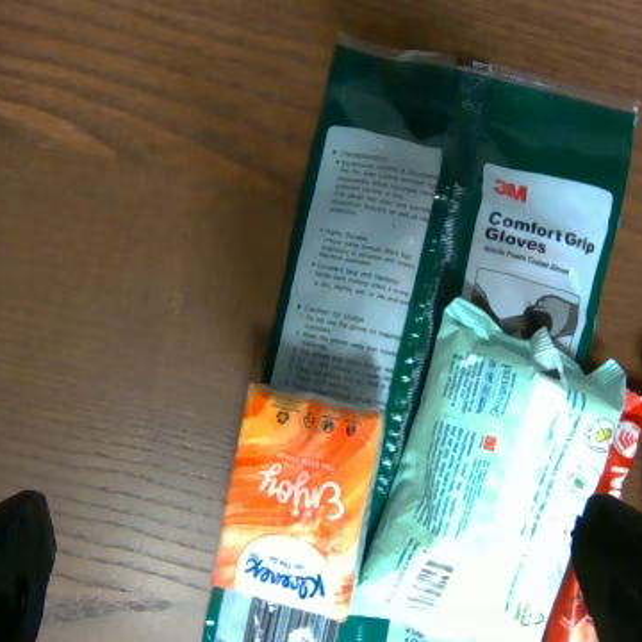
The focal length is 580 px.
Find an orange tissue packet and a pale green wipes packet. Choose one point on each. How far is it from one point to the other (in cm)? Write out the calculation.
Orange tissue packet: pixel (295, 519), depth ≈ 20.3 cm
Pale green wipes packet: pixel (516, 418), depth ≈ 21.5 cm
Offset across the image ≈ 8.8 cm
Depth offset = 21.5 - 20.3 = 1.2 cm
Distance = √(offset across the image² + depth offset²) = √(8.8² + 1.2²) = 8.9 cm
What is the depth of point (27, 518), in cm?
9.2
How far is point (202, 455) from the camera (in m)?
0.246
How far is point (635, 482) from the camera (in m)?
0.252
